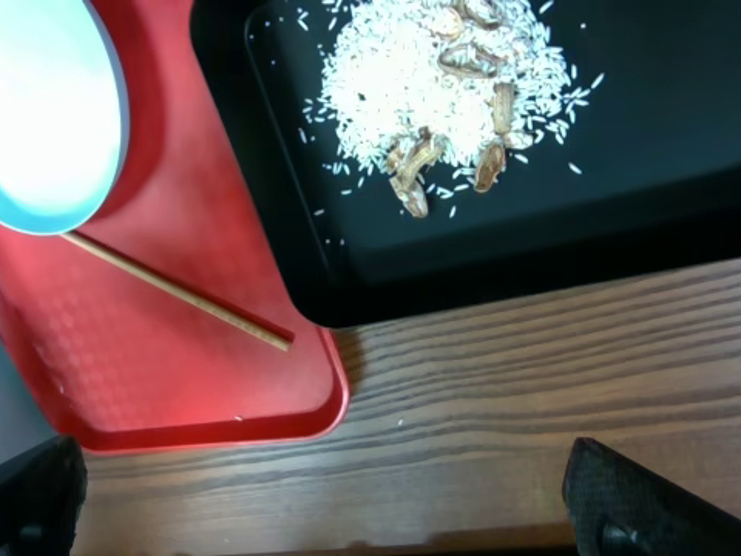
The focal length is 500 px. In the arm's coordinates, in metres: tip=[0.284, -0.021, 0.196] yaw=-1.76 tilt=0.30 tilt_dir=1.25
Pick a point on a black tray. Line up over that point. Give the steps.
Black tray: at (693, 145)
Where the gripper would land: (436, 206)
Gap right in the image ≈ 0.113 m
Gap up in the image ≈ 0.038 m
Image right, in the arm's axes = (cos(yaw), sin(yaw)) = (cos(-1.76), sin(-1.76)) = (-0.188, -0.982)
Image up, in the arm's axes = (-sin(yaw), cos(yaw)) = (0.982, -0.188)
Move = gap right * image right + gap up * image up = 0.113 * (-0.188, -0.982) + 0.038 * (0.982, -0.188) = (0.016, -0.118) m
Goal = tip + move = (0.284, -0.021) + (0.016, -0.118) = (0.300, -0.139) m
Distance to move = sqrt(0.016^2 + (-0.118)^2) = 0.119 m
Lined up before the move (within 0.02 m)? 0.119 >= 0.02, so no
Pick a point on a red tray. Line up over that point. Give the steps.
Red tray: at (148, 379)
Where the gripper would land: (436, 206)
Gap right in the image ≈ -0.215 m
Gap up in the image ≈ -0.160 m
Image right, in the arm's axes = (cos(yaw), sin(yaw)) = (cos(-1.76), sin(-1.76)) = (-0.188, -0.982)
Image up, in the arm's axes = (-sin(yaw), cos(yaw)) = (0.982, -0.188)
Move = gap right * image right + gap up * image up = -0.215 * (-0.188, -0.982) + (-0.160) * (0.982, -0.188) = (-0.117, 0.241) m
Goal = tip + move = (0.284, -0.021) + (-0.117, 0.241) = (0.167, 0.220) m
Distance to move = sqrt((-0.117)^2 + 0.241^2) = 0.268 m
Lined up before the move (within 0.02 m)? 0.268 >= 0.02, so no
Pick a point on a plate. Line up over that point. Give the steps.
Plate: at (11, 82)
Where the gripper would land: (436, 206)
Gap right in the image ≈ -0.285 m
Gap up in the image ≈ 0.063 m
Image right, in the arm's axes = (cos(yaw), sin(yaw)) = (cos(-1.76), sin(-1.76)) = (-0.188, -0.982)
Image up, in the arm's axes = (-sin(yaw), cos(yaw)) = (0.982, -0.188)
Move = gap right * image right + gap up * image up = -0.285 * (-0.188, -0.982) + 0.063 * (0.982, -0.188) = (0.115, 0.268) m
Goal = tip + move = (0.284, -0.021) + (0.115, 0.268) = (0.399, 0.247) m
Distance to move = sqrt(0.115^2 + 0.268^2) = 0.292 m
Lined up before the move (within 0.02 m)? 0.292 >= 0.02, so no
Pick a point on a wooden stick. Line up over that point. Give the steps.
Wooden stick: at (93, 247)
Where the gripper would land: (436, 206)
Gap right in the image ≈ -0.242 m
Gap up in the image ≈ -0.050 m
Image right, in the arm's axes = (cos(yaw), sin(yaw)) = (cos(-1.76), sin(-1.76)) = (-0.188, -0.982)
Image up, in the arm's axes = (-sin(yaw), cos(yaw)) = (0.982, -0.188)
Move = gap right * image right + gap up * image up = -0.242 * (-0.188, -0.982) + (-0.050) * (0.982, -0.188) = (-0.004, 0.247) m
Goal = tip + move = (0.284, -0.021) + (-0.004, 0.247) = (0.280, 0.226) m
Distance to move = sqrt((-0.004)^2 + 0.247^2) = 0.247 m
Lined up before the move (within 0.02 m)? 0.247 >= 0.02, so no
